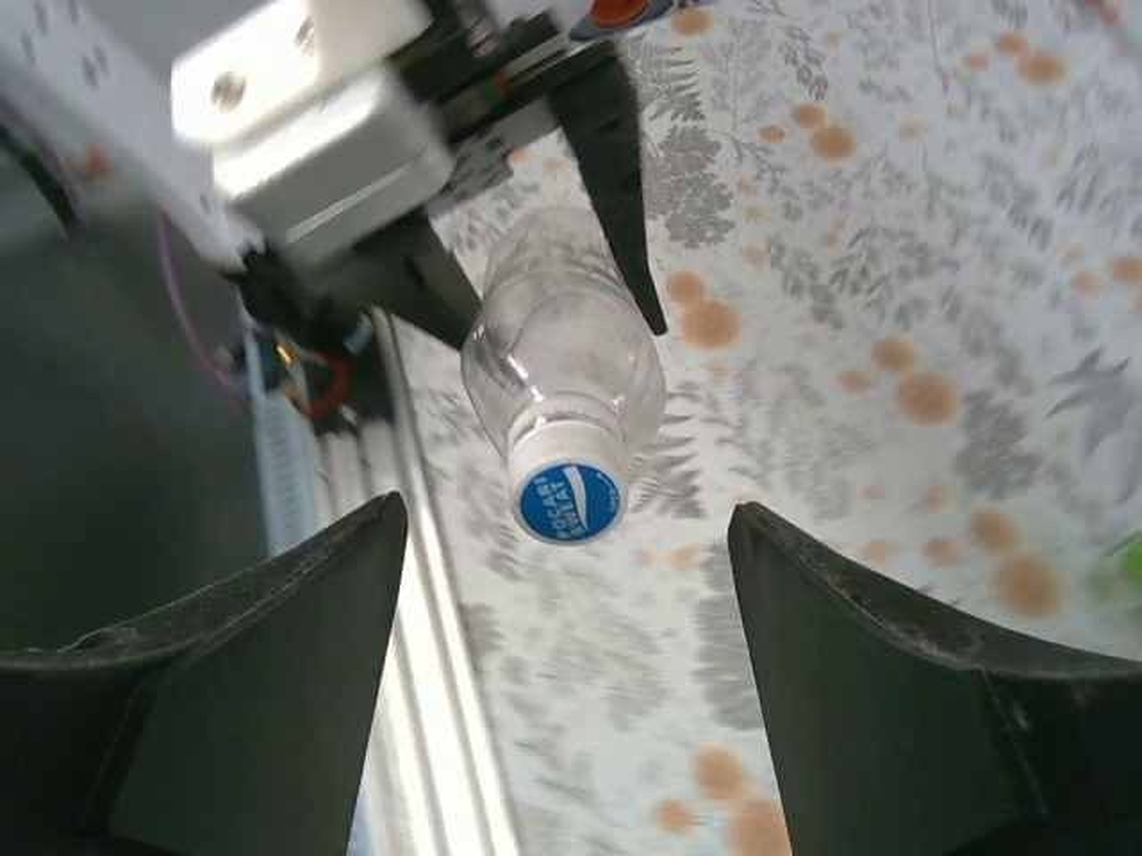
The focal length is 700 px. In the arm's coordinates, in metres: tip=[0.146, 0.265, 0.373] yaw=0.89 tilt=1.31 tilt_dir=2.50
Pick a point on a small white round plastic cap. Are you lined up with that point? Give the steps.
Small white round plastic cap: at (564, 464)
Going straight down, the gripper lands at: (584, 549)
Gap right in the image ≈ -0.002 m
Gap up in the image ≈ 0.015 m
Image right, in the arm's axes = (cos(yaw), sin(yaw)) = (cos(0.89), sin(0.89)) = (0.629, 0.777)
Image up, in the arm's axes = (-sin(yaw), cos(yaw)) = (-0.777, 0.629)
Move = gap right * image right + gap up * image up = -0.002 * (0.629, 0.777) + 0.015 * (-0.777, 0.629) = (-0.013, 0.008) m
New position = tip + move = (0.146, 0.265) + (-0.013, 0.008) = (0.133, 0.273) m
Length of the move = sqrt((-0.013)^2 + 0.008^2) = 0.015 m
Lined up (within 0.02 m)? 0.015 < 0.02, so yes
